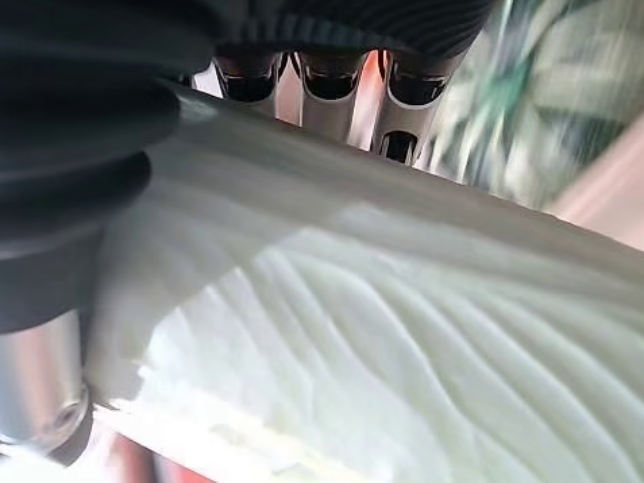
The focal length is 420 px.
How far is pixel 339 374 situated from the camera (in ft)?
0.285

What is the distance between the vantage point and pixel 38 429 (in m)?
0.081

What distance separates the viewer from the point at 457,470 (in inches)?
3.25

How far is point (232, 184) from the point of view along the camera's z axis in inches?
3.77

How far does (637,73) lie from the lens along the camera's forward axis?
38.5 cm

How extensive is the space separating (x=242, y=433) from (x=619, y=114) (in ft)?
1.382

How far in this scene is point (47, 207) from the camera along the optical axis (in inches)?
2.45

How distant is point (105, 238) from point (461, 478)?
0.298 ft

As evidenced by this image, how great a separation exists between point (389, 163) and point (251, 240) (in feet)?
0.120

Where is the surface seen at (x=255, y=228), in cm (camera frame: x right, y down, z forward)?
(-1.5, -0.3, 9.4)

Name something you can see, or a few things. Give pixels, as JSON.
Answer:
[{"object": "ribbed cabbage", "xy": [423, 381]}]

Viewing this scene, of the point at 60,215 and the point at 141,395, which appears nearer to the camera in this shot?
the point at 60,215

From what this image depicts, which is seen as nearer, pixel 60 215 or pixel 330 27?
pixel 60 215

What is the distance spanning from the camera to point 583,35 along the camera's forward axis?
0.418 metres

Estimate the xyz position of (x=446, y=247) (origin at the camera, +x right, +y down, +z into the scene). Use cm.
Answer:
(2.6, 0.2, 9.2)

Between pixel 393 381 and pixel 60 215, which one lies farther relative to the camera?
pixel 393 381

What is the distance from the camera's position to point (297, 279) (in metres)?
0.092

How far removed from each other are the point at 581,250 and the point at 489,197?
2.2cm
